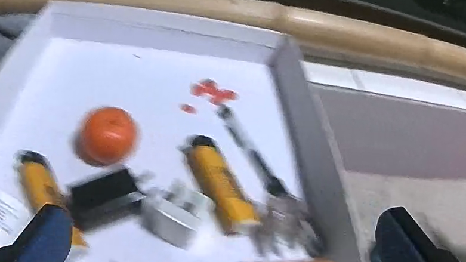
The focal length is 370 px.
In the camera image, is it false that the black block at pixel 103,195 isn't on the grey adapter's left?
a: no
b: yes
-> b
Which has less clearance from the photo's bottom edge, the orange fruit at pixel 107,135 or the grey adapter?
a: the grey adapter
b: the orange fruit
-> a
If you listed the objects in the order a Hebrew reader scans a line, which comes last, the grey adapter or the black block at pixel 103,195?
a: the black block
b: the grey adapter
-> a
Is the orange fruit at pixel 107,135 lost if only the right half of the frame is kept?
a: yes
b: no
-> a
